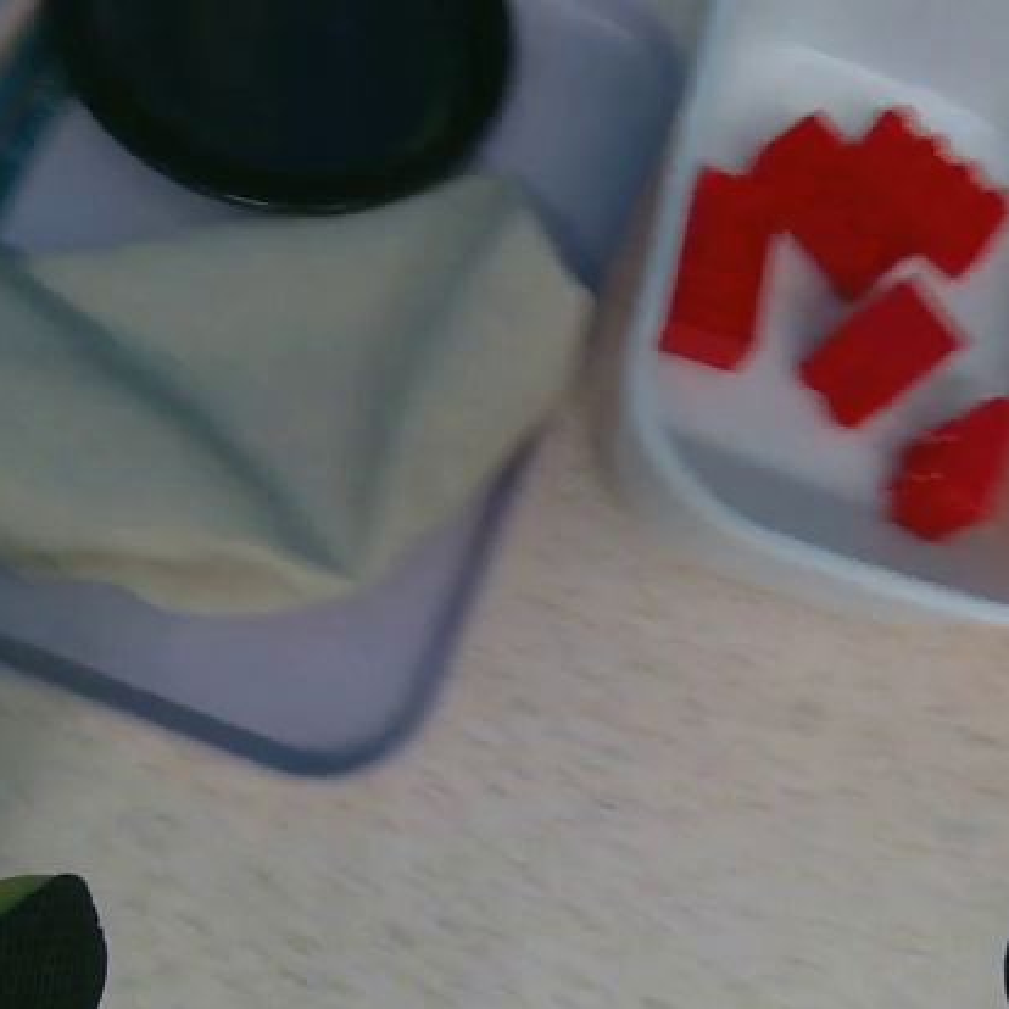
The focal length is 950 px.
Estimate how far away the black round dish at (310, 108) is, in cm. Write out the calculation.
True size ≈ 12.9 cm
Opposite edges: (88, 107), (498, 107)
Size in pixels = 498 - 88 = 410 px
Distance from the camera = focal length * true size / size in pixels = 950 * 12.9 / 410 = 29.9 cm
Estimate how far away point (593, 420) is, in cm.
32.2
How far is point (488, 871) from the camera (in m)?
0.28
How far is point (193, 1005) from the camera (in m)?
0.26
